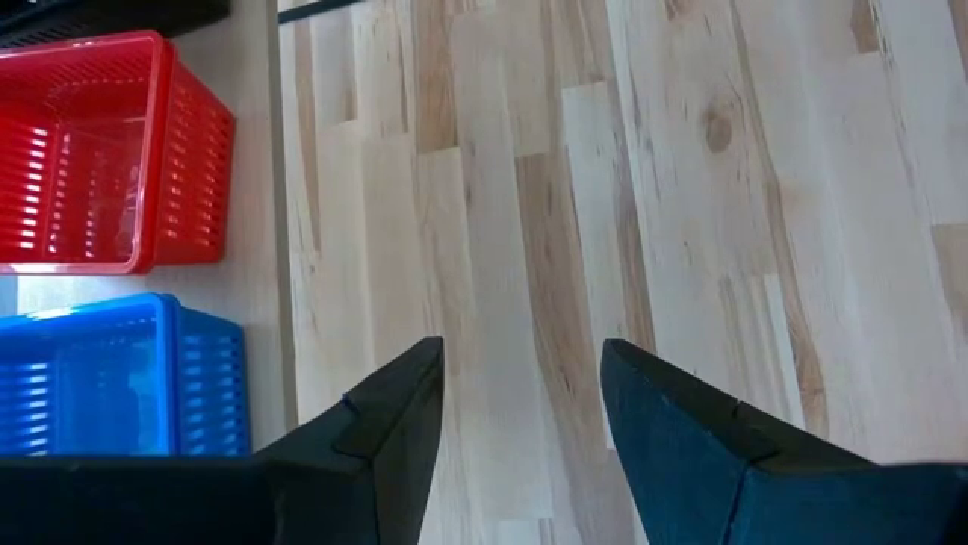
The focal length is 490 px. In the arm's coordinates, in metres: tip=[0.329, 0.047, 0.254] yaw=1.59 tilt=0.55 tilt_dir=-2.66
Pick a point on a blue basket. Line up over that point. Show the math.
Blue basket: pixel (123, 368)
Going straight down, the gripper lands at: (598, 351)
Gap right in the picture ~ -0.266 m
Gap up in the picture ~ -0.010 m
Picture right, in the arm's axes = (cos(yaw), sin(yaw)) = (cos(1.59), sin(1.59)) = (-0.019, 1.000)
Picture up, in the arm's axes = (-sin(yaw), cos(yaw)) = (-1.000, -0.019)
Move = gap right * picture right + gap up * picture up = -0.266 * (-0.019, 1.000) + (-0.010) * (-1.000, -0.019) = (0.015, -0.266) m
Goal = tip + move = (0.329, 0.047) + (0.015, -0.266) = (0.344, -0.219) m
Distance to move = sqrt(0.015**2 + (-0.266)**2) = 0.266 m
Already lined up (within 0.02 m)? 0.266 >= 0.02, so no
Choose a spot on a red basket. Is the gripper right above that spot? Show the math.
Red basket: pixel (118, 129)
Going straight down, the gripper lands at: (598, 351)
Gap right in the picture ~ -0.281 m
Gap up in the picture ~ 0.138 m
Picture right, in the arm's axes = (cos(yaw), sin(yaw)) = (cos(1.59), sin(1.59)) = (-0.019, 1.000)
Picture up, in the arm's axes = (-sin(yaw), cos(yaw)) = (-1.000, -0.019)
Move = gap right * picture right + gap up * picture up = -0.281 * (-0.019, 1.000) + 0.138 * (-1.000, -0.019) = (-0.133, -0.284) m
Goal = tip + move = (0.329, 0.047) + (-0.133, -0.284) = (0.196, -0.237) m
Distance to move = sqrt((-0.133)**2 + (-0.284)**2) = 0.314 m
Lined up (within 0.02 m)? 0.314 >= 0.02, so no
